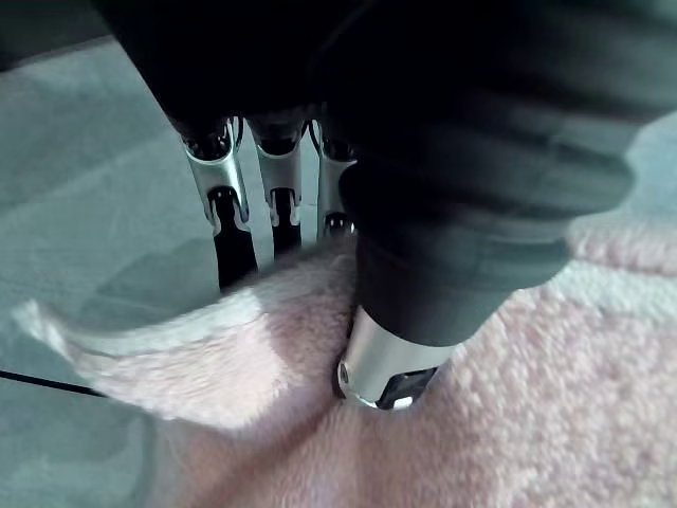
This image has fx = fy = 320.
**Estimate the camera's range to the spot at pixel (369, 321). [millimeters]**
75 millimeters

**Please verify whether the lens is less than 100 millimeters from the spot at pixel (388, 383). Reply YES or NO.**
YES

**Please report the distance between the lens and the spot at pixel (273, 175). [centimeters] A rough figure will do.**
13 centimeters

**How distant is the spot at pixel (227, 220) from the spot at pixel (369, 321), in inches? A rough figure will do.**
3 inches

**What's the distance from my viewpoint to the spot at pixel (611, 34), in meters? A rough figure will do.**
0.03 meters

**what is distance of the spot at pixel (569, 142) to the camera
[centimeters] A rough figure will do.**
4 centimeters

